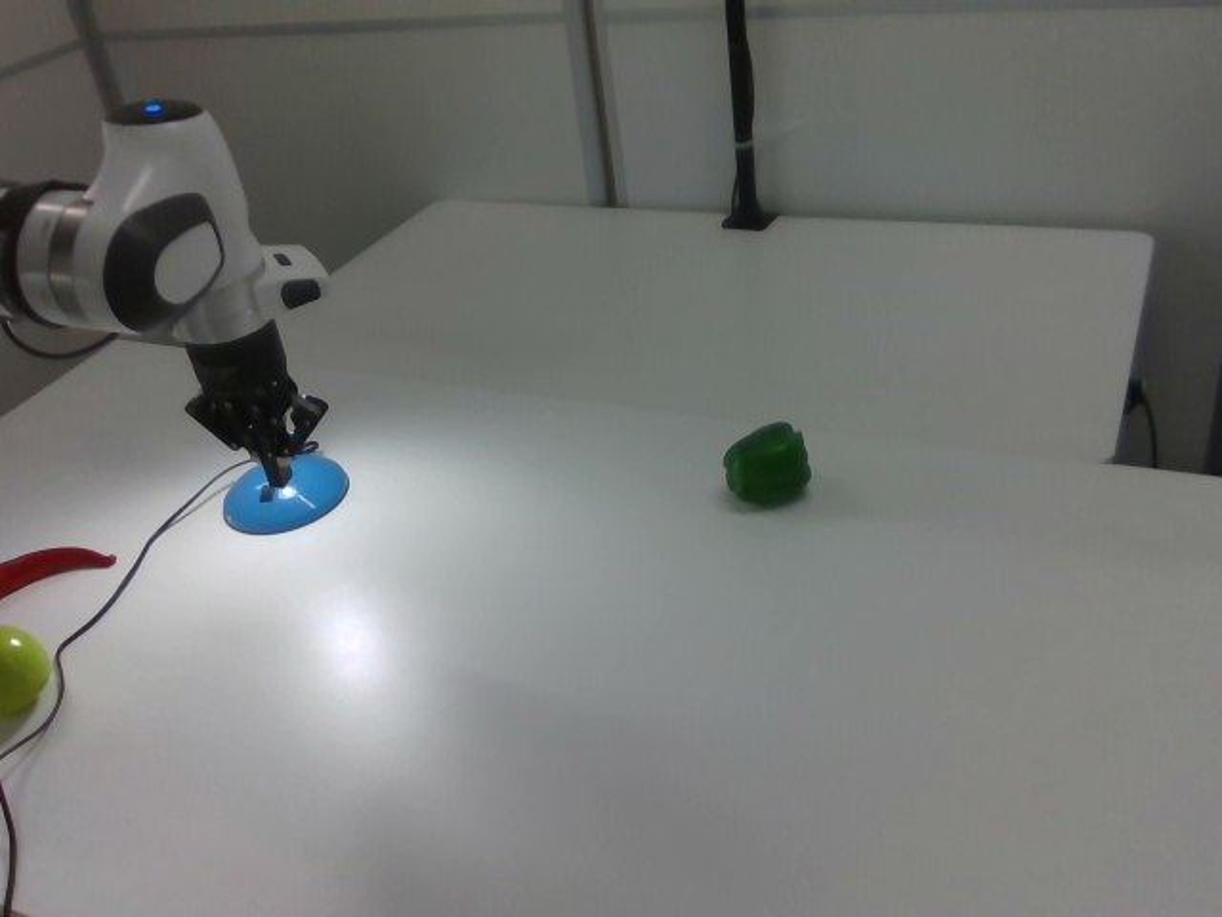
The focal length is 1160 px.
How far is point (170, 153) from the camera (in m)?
0.82
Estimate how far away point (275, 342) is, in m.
0.97
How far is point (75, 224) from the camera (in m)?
0.79
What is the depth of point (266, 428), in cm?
100.6
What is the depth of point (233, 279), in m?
0.90
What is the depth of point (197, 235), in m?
0.82
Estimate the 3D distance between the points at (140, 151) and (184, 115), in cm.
4.3
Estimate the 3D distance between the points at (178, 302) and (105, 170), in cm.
10.2
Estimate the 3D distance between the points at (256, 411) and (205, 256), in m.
0.19
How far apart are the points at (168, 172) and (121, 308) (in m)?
0.10
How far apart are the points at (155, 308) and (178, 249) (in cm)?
4.4
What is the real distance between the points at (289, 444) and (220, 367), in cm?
10.2
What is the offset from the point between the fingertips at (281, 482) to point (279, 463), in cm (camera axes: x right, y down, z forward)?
0.6, -1.8, -2.6
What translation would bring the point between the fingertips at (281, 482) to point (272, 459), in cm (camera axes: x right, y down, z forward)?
0.1, -2.1, -3.4
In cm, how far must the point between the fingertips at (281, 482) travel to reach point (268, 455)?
4.4
